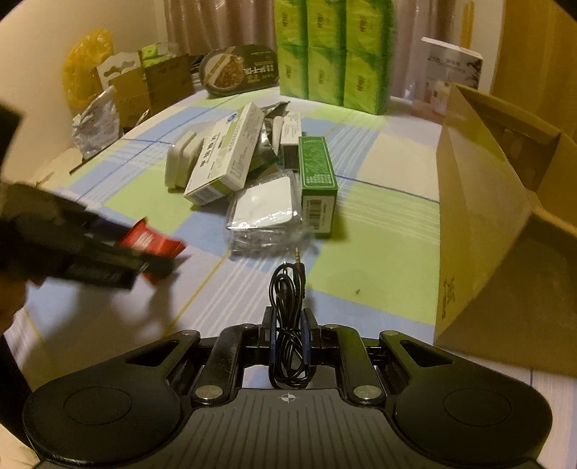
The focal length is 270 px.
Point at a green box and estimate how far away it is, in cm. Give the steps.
Position in the image: (317, 180)
Edges: (301, 187), (337, 185)
Span in pixels = √((337 − 301)² + (187 − 185)²) = 36 px
Actual span ≈ 2.9 cm
Distance from the camera = focal length × actual span ÷ span in pixels = 270 × 2.9 ÷ 36 = 21.8 cm
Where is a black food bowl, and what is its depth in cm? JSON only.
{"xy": [237, 69], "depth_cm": 53.9}
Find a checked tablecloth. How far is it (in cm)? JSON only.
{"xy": [378, 252], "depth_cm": 22.7}
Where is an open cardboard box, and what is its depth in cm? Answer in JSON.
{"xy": [487, 217], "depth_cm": 12.6}
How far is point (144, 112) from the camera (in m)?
1.01
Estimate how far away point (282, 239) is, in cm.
22.4
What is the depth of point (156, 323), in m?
0.18
